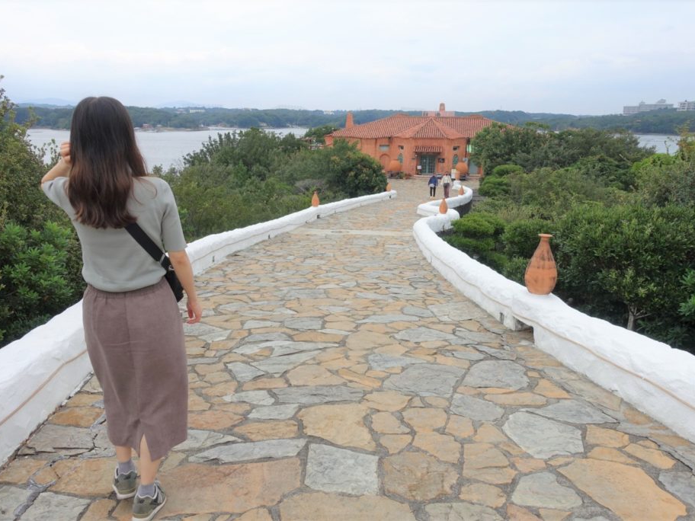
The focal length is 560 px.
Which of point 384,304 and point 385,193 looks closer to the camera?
point 384,304

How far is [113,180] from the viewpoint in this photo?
2.21 m

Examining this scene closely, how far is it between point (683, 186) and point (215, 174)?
1041 inches

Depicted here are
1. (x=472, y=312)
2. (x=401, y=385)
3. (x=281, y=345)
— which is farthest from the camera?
(x=472, y=312)

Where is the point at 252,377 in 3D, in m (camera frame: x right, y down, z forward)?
(-0.72, 0.89, 4.27)

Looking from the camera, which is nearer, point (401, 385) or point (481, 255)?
point (401, 385)

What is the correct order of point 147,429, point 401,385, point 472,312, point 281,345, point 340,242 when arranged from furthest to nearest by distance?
point 340,242, point 472,312, point 281,345, point 401,385, point 147,429

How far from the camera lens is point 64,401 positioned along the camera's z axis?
3.78 meters

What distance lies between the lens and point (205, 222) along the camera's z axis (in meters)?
14.6

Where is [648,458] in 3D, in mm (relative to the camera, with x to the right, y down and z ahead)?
(1679, 1108, 3115)

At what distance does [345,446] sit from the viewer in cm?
325

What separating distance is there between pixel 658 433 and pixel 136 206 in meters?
3.24

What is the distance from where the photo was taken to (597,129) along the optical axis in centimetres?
3929

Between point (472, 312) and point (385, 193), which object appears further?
point (385, 193)

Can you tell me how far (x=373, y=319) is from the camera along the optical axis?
582cm

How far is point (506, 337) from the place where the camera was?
17.1 feet

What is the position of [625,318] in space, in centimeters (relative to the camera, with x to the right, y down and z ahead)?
(365, 76, 732)

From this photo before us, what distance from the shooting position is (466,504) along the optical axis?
2704 mm

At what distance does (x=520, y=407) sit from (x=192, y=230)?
11399 mm

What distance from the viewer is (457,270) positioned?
7.17 meters

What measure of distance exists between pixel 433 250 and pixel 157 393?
6.74m

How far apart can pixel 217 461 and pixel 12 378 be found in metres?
1.24

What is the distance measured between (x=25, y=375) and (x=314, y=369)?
199cm
